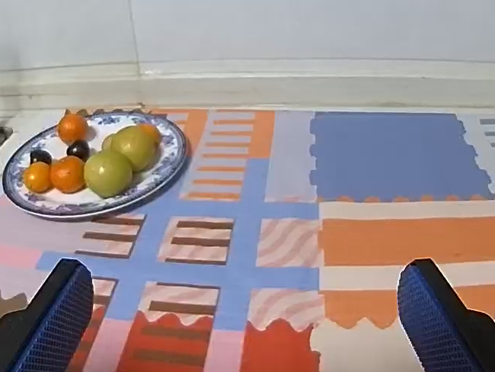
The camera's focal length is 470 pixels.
Can you confirm whether the yellow-green round fruit at (109, 171) is narrower than 2.2 cm? Write 1 for yes and 0 for no.
Answer: 0
hey, quick one: which side does the yellow-green round fruit at (109, 171) need to scoot toward to be centred horizontally in the picture?
Answer: Right.
